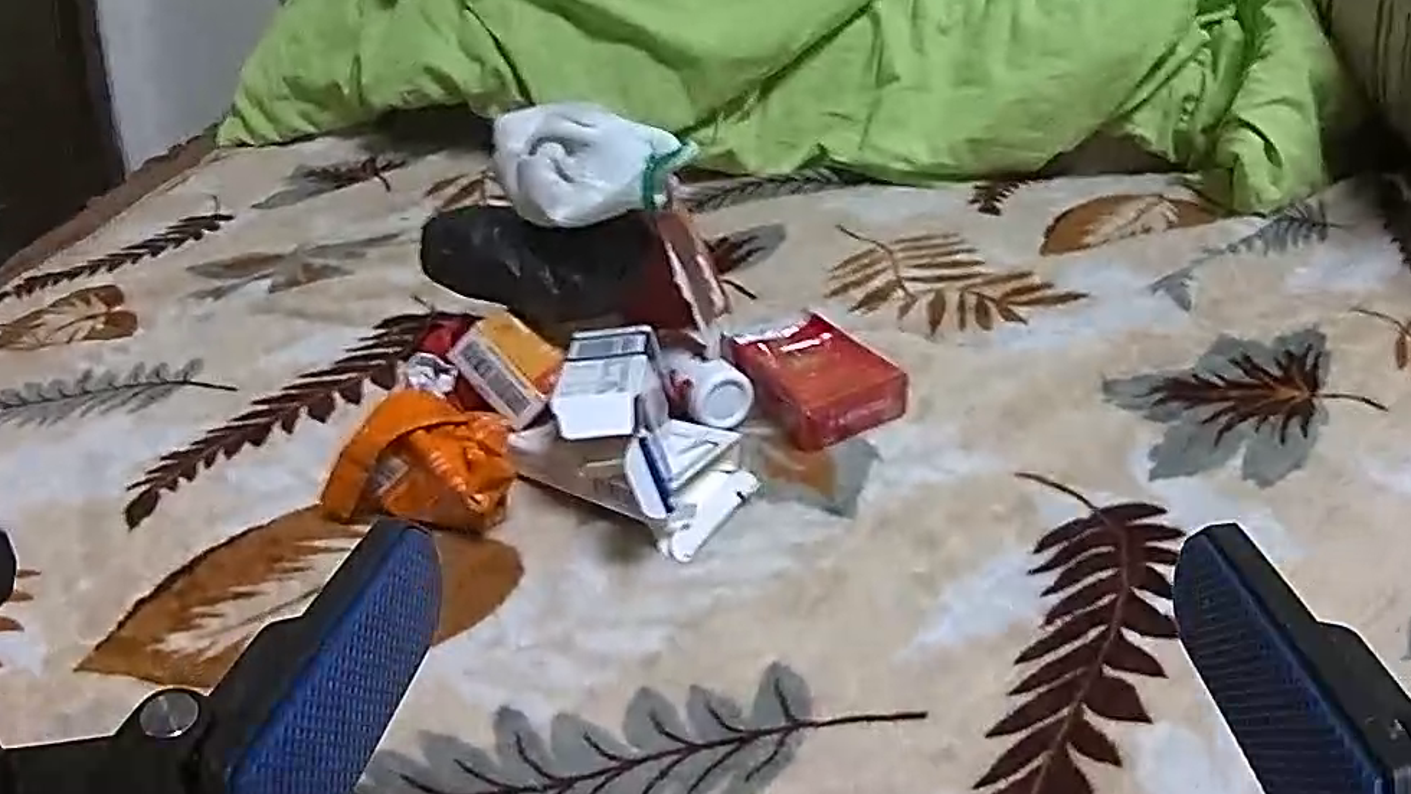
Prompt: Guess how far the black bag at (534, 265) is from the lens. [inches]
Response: 14.7

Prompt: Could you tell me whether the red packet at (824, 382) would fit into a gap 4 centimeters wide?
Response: No.

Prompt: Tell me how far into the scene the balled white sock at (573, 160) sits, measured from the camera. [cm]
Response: 36.4

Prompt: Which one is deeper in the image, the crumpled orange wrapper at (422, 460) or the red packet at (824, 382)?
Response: red packet

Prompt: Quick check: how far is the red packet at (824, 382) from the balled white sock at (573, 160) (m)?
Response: 0.149

